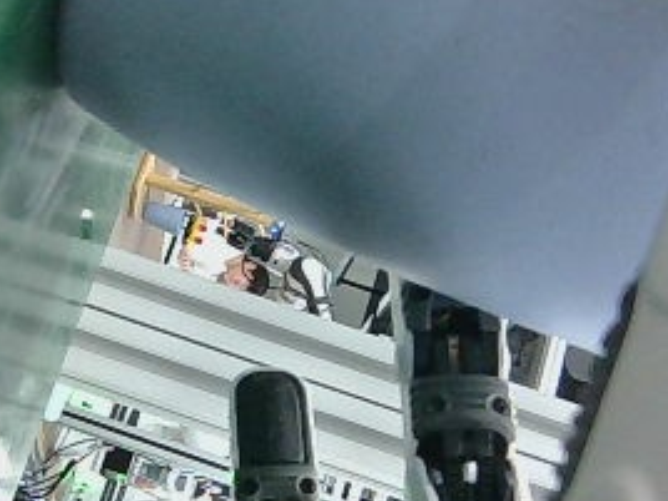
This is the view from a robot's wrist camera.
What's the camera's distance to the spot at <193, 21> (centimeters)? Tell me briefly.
Measured from the camera, the spot at <193, 21> is 16.3 centimeters away.
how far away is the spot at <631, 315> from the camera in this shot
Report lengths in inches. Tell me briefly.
The distance from the camera to the spot at <631, 315> is 3.3 inches.
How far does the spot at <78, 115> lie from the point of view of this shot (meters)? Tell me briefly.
The estimated depth of the spot at <78, 115> from the camera is 0.206 meters.
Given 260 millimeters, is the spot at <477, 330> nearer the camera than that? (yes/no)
Yes
